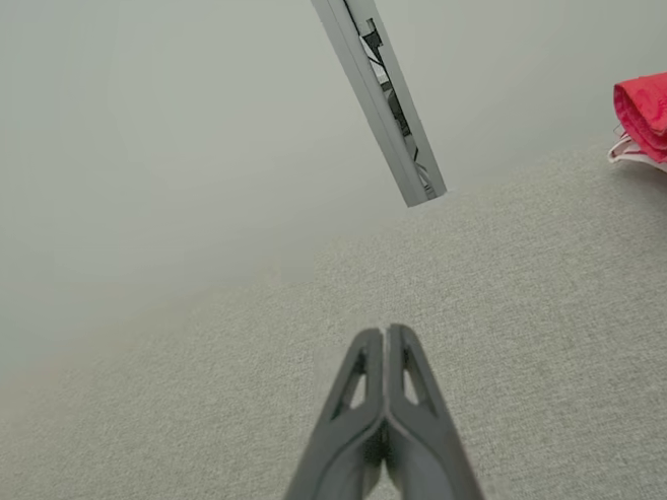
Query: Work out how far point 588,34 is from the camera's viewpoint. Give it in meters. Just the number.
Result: 0.634
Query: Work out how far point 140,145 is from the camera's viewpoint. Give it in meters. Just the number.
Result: 0.786
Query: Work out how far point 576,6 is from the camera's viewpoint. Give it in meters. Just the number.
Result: 0.623
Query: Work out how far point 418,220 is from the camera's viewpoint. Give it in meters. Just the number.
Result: 0.429
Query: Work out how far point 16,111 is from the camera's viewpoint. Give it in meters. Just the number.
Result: 0.785
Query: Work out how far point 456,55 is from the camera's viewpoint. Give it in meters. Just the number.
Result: 0.675
